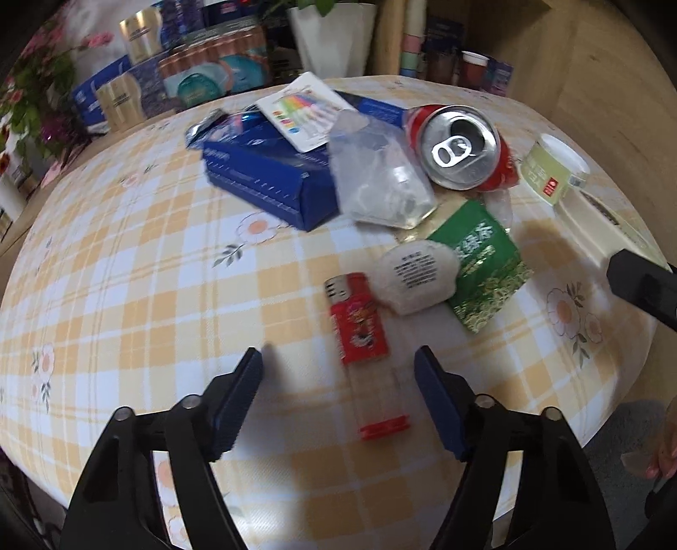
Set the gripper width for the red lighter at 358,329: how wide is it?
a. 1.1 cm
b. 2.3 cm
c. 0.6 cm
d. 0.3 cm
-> b
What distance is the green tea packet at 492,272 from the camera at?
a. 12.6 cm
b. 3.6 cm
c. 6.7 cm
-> a
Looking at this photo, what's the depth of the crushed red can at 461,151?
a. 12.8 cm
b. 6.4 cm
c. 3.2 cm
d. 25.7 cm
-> a
